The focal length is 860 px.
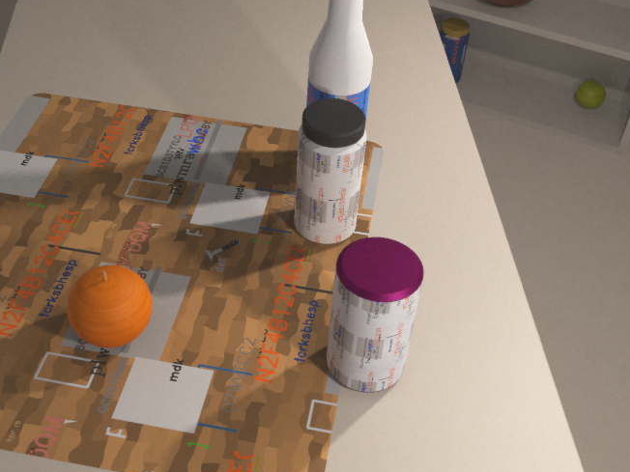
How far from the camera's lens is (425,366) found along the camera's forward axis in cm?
73.2

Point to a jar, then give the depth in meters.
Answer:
(329,170), 0.755 meters

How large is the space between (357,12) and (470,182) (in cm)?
23.6

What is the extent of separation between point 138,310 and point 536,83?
5.344ft

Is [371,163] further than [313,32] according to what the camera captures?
No

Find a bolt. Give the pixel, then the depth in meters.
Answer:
(221, 249), 0.805 meters

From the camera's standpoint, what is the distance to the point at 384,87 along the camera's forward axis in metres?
1.017

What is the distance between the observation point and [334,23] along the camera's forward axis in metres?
0.771

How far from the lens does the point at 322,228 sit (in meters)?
0.806

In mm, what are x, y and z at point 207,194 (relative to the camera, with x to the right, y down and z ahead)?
(-109, -42, 869)

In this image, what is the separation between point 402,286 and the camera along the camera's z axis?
0.631m

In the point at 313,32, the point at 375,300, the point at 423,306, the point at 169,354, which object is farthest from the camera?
the point at 313,32

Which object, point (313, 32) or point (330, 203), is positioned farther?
point (313, 32)

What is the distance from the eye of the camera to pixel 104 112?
0.955 metres

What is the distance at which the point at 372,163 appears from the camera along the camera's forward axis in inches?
36.08

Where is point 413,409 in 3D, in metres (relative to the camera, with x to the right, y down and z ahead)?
(0.079, 0.141, 0.701)

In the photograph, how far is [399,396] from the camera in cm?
70.9

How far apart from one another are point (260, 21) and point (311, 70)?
1.078 ft

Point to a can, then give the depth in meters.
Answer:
(373, 313), 0.634 meters

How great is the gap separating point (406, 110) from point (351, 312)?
40.5 cm
